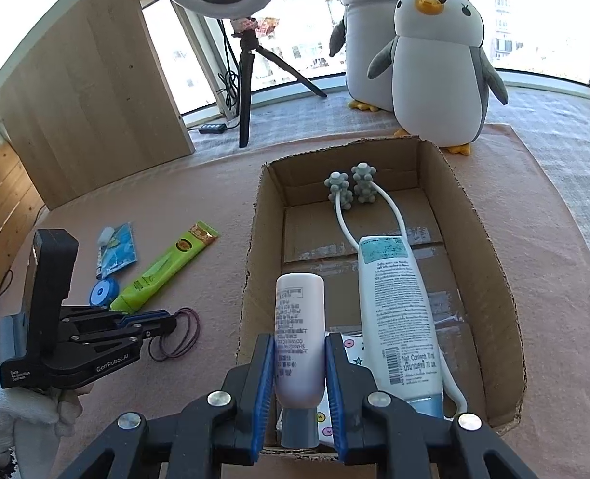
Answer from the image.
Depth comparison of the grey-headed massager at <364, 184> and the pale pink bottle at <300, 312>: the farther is the grey-headed massager.
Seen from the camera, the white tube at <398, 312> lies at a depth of seventeen centimetres.
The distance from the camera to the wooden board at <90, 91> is forty-three centimetres.
